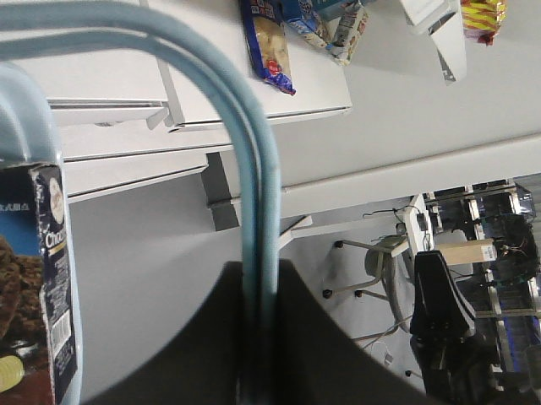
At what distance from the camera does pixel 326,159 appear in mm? roughly 1438 mm
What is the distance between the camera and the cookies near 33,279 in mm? roughly 173 mm
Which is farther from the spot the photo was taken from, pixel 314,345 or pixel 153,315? pixel 153,315
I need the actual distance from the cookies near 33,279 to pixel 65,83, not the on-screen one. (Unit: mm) roughly 247 mm
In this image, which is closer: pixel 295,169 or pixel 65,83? pixel 65,83
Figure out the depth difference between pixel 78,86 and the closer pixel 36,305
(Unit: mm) roughly 206 mm
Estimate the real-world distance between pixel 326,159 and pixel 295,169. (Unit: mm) roughly 122 mm
